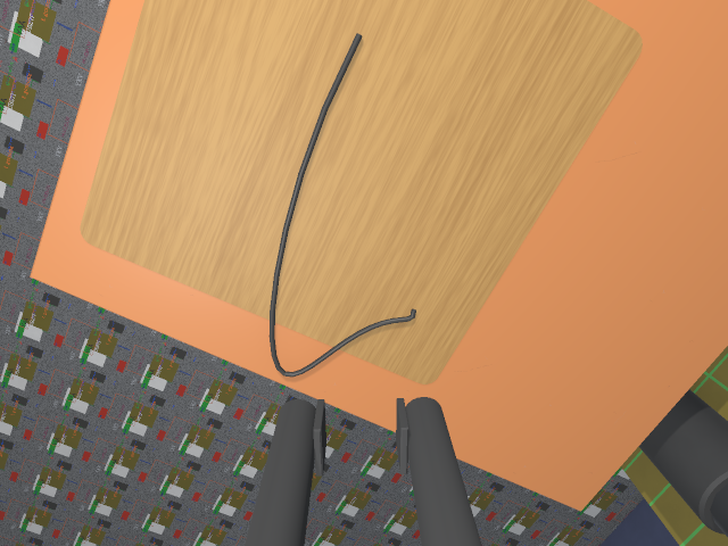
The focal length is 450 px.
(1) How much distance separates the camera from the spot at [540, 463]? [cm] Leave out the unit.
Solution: 43.4
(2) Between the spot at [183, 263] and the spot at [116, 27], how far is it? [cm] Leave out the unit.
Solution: 17.0
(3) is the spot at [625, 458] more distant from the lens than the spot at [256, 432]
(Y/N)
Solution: N
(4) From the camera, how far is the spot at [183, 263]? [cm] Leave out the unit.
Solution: 36.1
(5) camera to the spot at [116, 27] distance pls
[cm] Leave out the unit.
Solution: 30.4
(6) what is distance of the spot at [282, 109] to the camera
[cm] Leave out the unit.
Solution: 32.3
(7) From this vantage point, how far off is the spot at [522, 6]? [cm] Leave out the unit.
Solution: 30.2
